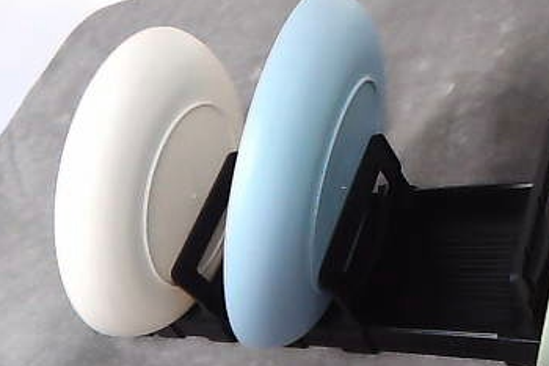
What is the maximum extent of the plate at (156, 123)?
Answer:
~19.4 cm
